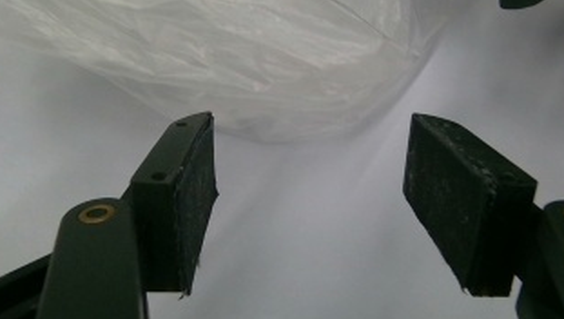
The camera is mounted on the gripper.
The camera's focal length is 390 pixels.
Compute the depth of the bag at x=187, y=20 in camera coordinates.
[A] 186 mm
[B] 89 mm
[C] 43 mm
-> A
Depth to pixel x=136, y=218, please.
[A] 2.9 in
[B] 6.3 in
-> A
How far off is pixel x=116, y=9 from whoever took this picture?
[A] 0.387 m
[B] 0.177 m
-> B
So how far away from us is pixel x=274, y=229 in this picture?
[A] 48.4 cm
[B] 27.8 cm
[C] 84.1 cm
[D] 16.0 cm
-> D
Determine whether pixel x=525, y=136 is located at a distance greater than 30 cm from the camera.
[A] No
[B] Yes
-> A
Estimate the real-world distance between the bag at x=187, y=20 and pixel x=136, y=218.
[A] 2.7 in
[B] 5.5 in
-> B
